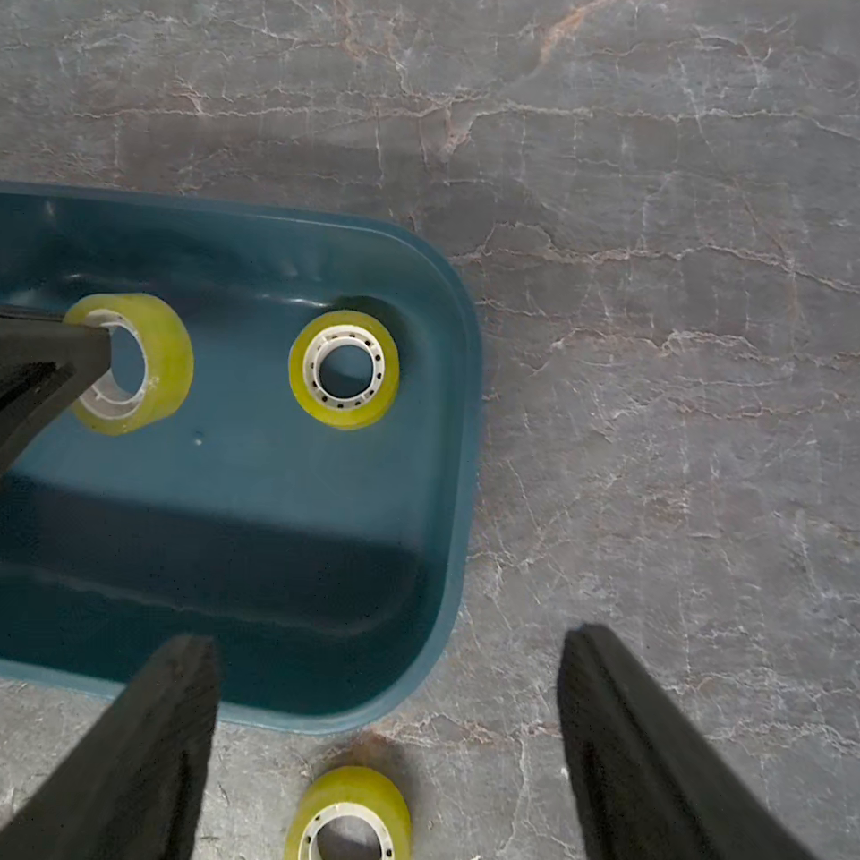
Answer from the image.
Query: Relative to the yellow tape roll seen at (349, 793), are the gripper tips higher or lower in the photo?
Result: higher
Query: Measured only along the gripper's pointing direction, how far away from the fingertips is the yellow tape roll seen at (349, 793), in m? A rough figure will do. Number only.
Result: 0.07
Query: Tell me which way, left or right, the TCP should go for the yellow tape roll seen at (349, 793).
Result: left
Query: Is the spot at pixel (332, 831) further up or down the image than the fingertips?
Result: down
